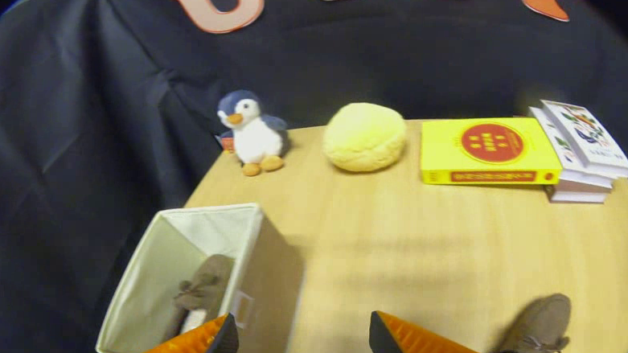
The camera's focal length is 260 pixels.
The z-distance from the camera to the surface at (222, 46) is 71.4 cm.
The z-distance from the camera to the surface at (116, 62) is 69.5 cm.
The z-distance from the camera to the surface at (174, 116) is 90.4 cm.
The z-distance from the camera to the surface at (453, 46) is 48.4 cm.
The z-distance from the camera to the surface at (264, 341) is 24.5 cm.
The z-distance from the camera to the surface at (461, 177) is 41.7 cm.
